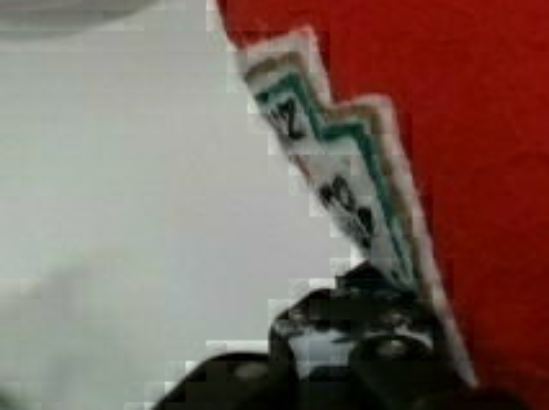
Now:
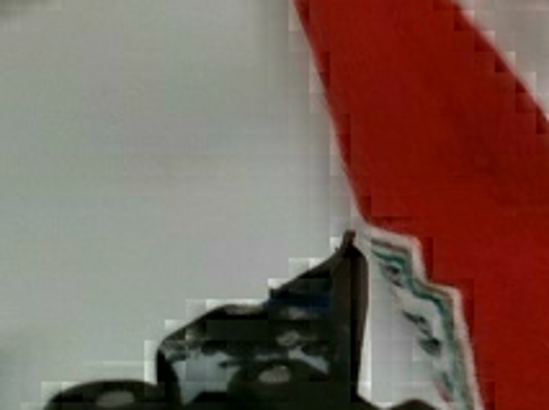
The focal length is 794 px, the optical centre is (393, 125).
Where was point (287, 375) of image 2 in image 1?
on the gripper
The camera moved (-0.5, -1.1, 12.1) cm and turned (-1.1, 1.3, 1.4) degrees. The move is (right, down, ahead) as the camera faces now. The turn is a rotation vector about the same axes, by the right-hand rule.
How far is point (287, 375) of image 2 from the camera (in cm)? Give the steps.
In image 1: it moves with the camera, so can't triangulate
Depth by eye ≈ 10.2 cm
